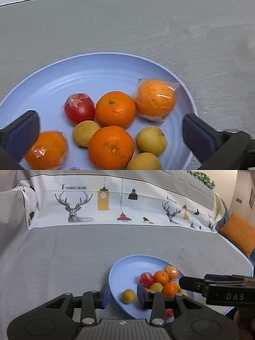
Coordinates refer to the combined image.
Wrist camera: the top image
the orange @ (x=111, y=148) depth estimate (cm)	20.4
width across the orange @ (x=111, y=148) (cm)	3.7
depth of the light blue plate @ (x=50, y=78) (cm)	30.5
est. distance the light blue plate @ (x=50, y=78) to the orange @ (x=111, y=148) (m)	0.132
